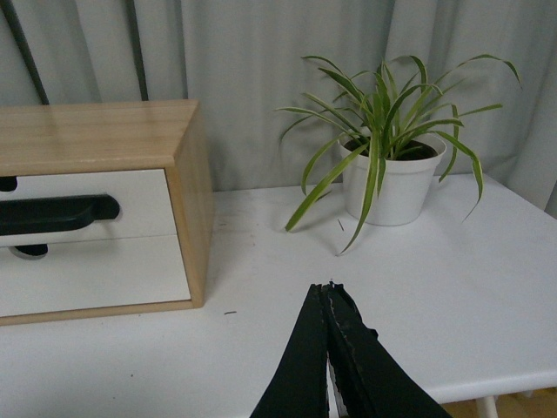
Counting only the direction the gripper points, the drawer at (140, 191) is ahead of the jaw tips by 240 mm.
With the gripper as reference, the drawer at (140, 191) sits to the left.
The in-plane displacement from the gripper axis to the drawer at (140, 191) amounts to 150 mm to the left and 87 mm down.
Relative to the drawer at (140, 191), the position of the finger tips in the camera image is lower.
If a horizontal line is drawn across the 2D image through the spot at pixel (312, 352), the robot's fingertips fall above it.
